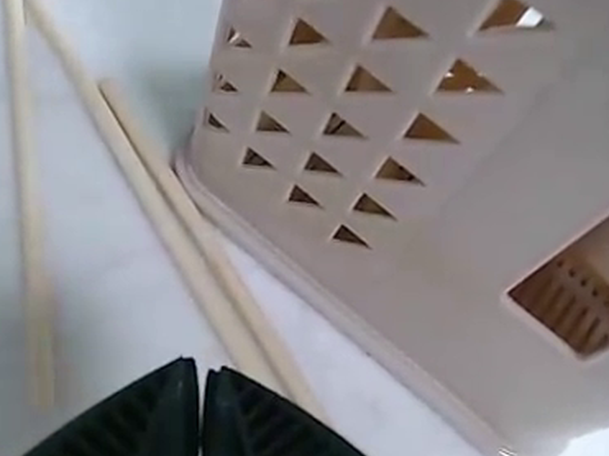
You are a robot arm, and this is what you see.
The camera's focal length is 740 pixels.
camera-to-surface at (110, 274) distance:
214 mm.
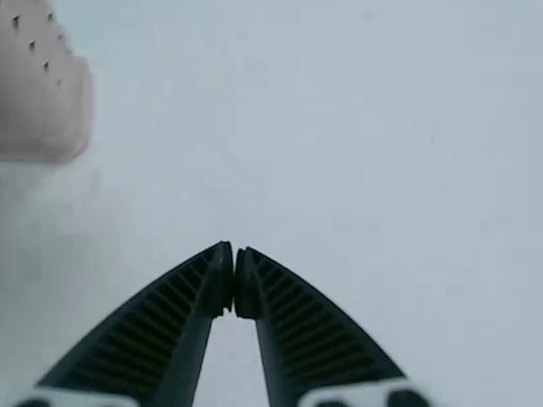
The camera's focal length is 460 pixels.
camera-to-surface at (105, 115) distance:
277 mm.
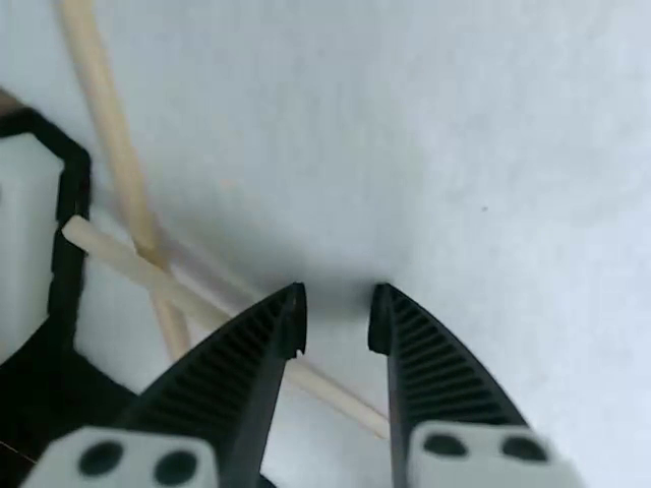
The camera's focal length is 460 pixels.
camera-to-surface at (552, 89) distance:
113 mm.
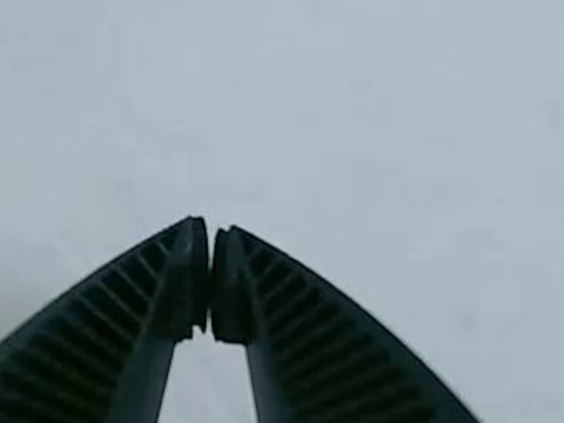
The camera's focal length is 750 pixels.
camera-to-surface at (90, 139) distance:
252 mm.
